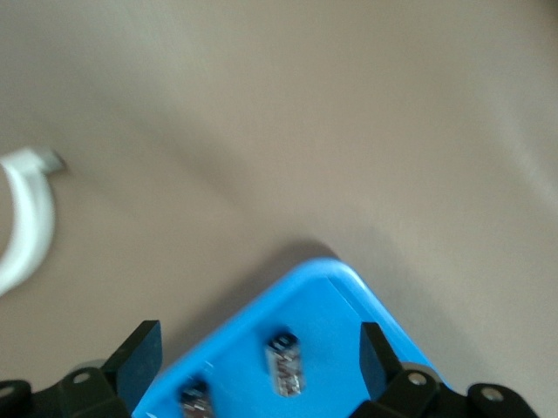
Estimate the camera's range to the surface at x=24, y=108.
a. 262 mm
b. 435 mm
a

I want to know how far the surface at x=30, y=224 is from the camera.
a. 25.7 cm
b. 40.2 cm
a

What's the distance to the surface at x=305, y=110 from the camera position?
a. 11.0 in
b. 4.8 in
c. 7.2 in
a

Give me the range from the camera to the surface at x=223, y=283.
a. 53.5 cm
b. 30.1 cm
b

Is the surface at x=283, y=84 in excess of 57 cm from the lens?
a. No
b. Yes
a

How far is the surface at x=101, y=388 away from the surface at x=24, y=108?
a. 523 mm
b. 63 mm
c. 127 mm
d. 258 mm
d

